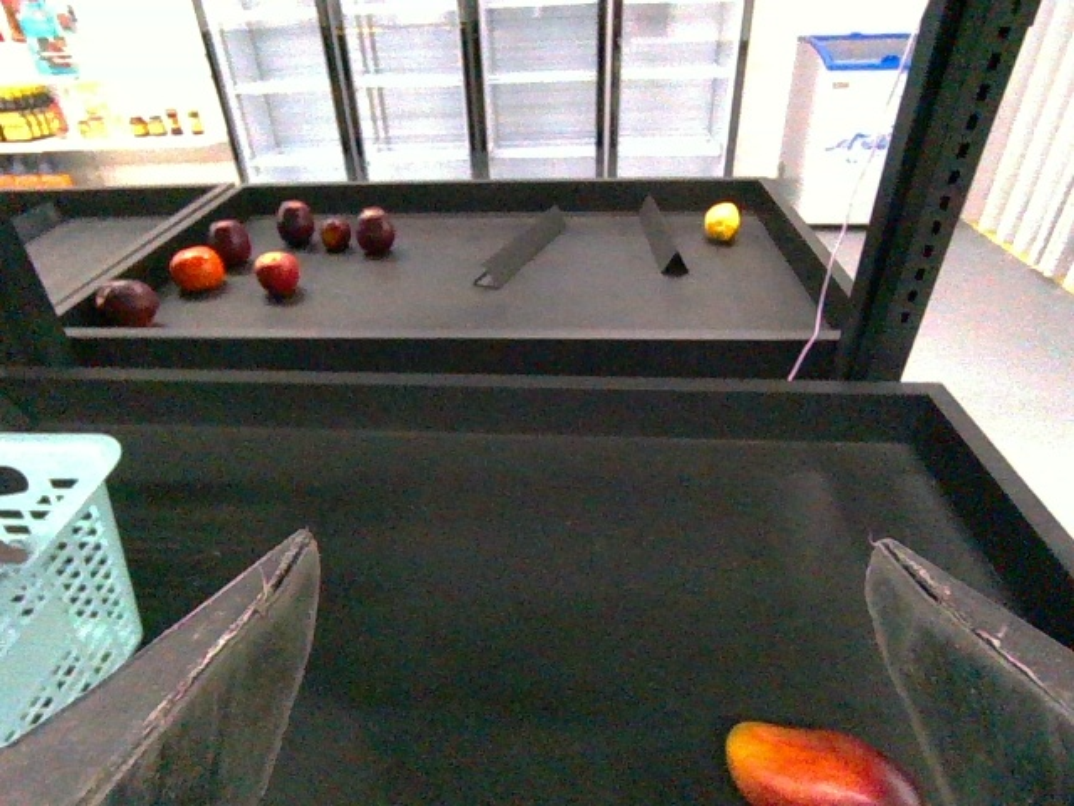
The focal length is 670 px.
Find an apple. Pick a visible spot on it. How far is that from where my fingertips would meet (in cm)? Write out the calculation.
Where the fingertips would meet: pixel (589, 561), depth ~ 10.0 cm
Apple: pixel (296, 227), depth ~ 138.4 cm
Ahead = object depth - fingertip depth = 138.4 - 10.0 = 128.4 cm
Right of the fingertips ~ -50.8 cm
Down from the fingertips ~ -40.4 cm
Distance = sqrt(ahead**2 + right**2 + down**2) = sqrt(128.4**2 + (-50.8)**2 + (-40.4)**2) = 143.9 cm
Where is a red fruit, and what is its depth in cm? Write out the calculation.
Location: (277, 269)
Edges: (276, 252), (276, 296)
Span in the image = 296 - 252 = 44 px
True span ~ 7.6 cm
Depth = focal length * true span / span in the image = 670 * 7.6 / 44 = 115.7 cm
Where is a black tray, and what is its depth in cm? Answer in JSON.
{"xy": [583, 575], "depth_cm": 62.4}
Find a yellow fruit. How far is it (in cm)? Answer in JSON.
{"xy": [722, 219], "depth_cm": 133.8}
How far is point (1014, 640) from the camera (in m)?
0.075
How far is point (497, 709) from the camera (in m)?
0.511
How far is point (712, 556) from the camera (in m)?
0.638
